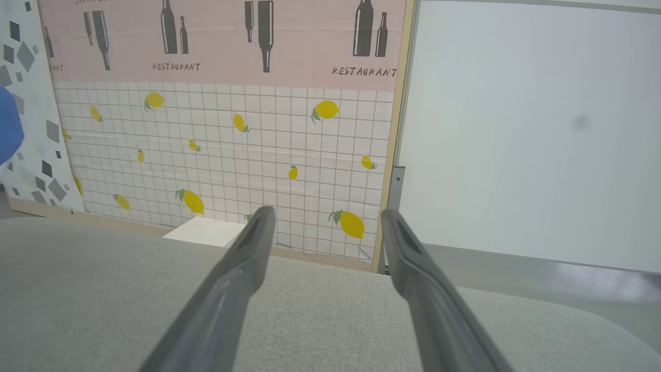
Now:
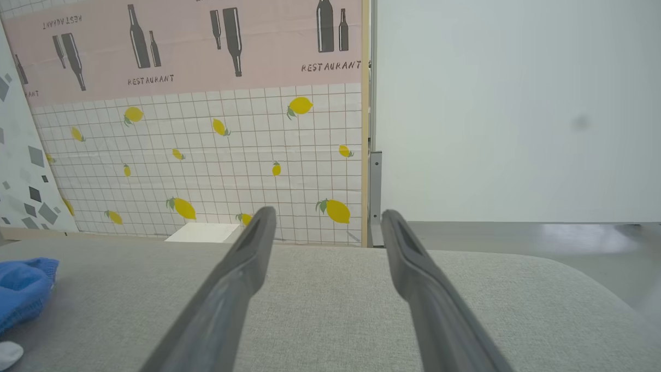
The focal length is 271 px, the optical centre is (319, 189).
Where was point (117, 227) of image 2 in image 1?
[124, 212]
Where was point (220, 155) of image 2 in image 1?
[236, 151]
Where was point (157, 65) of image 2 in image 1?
[184, 52]
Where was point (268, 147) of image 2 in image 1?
[287, 149]
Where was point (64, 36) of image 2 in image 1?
[95, 14]
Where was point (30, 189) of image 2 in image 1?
[43, 163]
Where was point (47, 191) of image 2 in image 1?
[59, 167]
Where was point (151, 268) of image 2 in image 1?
[147, 269]
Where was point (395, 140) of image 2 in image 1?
[421, 156]
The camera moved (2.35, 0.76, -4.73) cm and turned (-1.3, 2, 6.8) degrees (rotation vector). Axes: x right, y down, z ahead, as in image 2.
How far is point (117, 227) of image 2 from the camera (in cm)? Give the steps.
In image 1: (124, 212)
Lens distortion: small
Corrected for the turn = (124, 212) rotated by (1.3, -2, -6.8) degrees = (114, 230)
Disparity in x = 114 - 117 = -3 px, too small to triangulate
Depth by eye ~ 112.0 cm
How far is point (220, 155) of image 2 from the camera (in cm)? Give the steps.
In image 1: (236, 151)
Lens distortion: small
Corrected for the turn = (236, 151) rotated by (1.3, -2, -6.8) degrees = (221, 155)
Disparity in x = 221 - 220 = 1 px, too small to triangulate
Depth by eye ~ 92.8 cm
